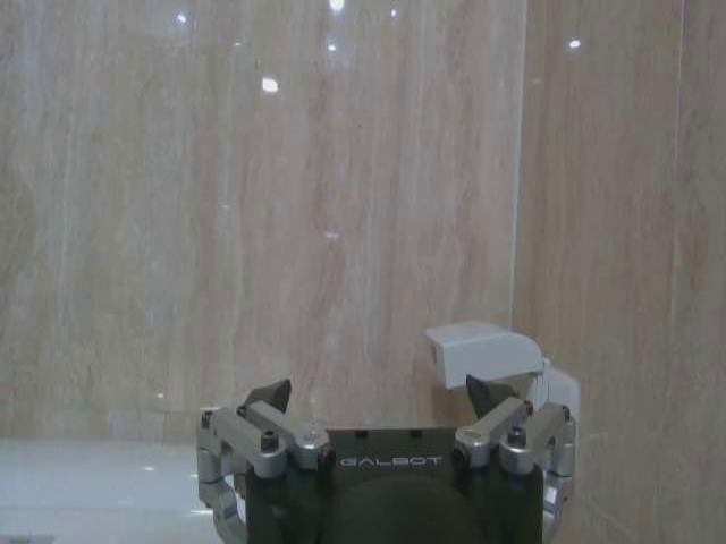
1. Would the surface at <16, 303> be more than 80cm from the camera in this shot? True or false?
false
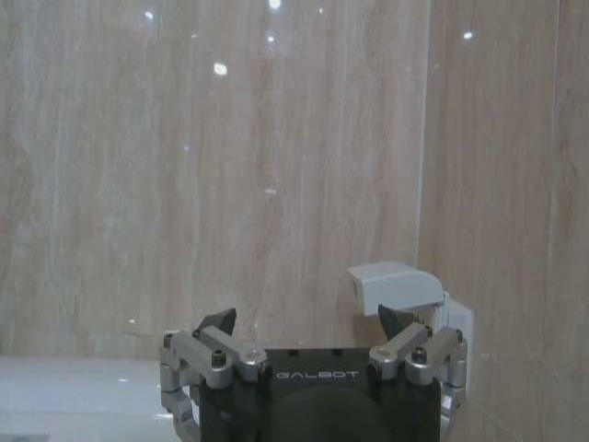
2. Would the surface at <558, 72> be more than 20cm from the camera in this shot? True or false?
true
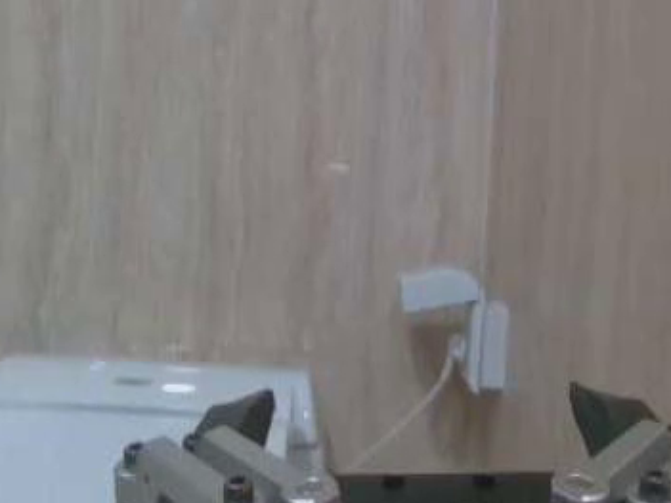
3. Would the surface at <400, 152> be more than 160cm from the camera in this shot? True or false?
false
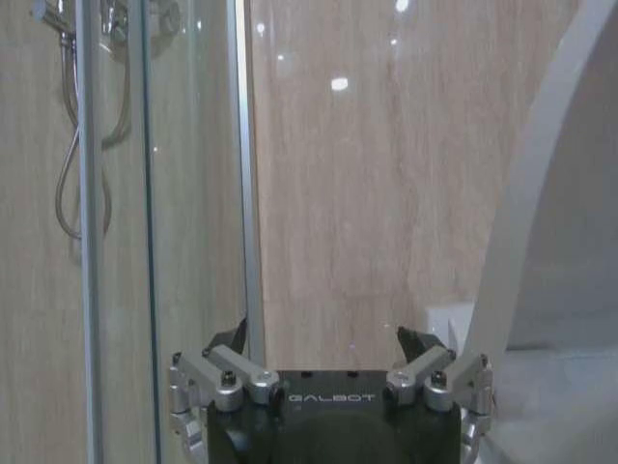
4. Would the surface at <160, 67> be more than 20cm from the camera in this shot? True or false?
true
